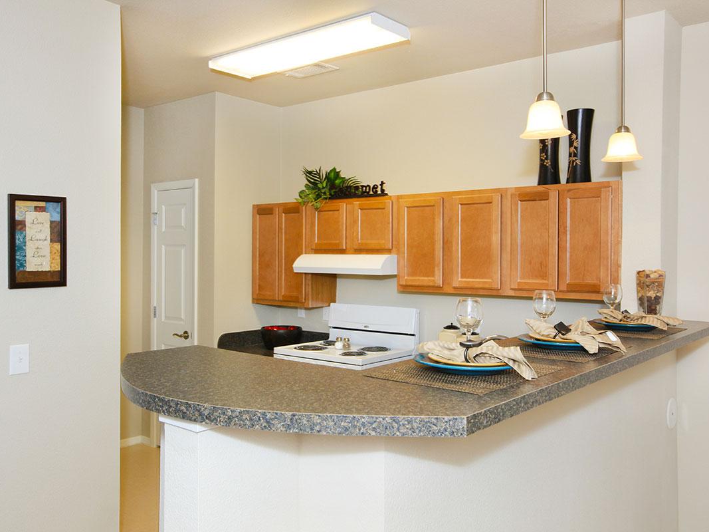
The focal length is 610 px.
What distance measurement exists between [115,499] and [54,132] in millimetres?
1801

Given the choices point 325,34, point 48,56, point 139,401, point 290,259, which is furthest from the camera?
point 290,259

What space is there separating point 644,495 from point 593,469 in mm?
739

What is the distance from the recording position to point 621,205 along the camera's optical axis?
324 centimetres

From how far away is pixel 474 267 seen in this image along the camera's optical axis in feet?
12.2

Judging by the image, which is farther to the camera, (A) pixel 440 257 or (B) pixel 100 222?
(A) pixel 440 257

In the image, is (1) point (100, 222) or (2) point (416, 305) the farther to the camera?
(2) point (416, 305)

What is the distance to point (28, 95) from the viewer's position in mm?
2696

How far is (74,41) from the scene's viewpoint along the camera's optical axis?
9.40ft

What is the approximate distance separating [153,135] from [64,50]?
2.44 metres

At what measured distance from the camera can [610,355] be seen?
213cm

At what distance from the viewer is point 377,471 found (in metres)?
1.50

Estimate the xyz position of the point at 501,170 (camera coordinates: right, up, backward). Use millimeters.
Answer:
(967, 628, -3991)

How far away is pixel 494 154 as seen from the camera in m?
4.02

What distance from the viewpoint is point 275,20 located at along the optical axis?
10.6 feet

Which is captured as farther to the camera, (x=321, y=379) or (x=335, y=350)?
(x=335, y=350)

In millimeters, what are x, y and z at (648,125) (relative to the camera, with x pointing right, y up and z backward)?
(1557, 745, -3215)

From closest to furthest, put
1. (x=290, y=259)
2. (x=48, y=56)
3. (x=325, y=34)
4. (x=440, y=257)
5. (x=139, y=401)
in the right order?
(x=139, y=401), (x=48, y=56), (x=325, y=34), (x=440, y=257), (x=290, y=259)

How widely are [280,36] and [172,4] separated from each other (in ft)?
2.17

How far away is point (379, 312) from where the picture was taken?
435cm

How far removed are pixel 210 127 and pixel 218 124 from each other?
7cm

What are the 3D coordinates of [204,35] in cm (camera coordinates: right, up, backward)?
(-86, 132, -346)

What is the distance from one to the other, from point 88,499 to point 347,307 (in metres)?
2.21
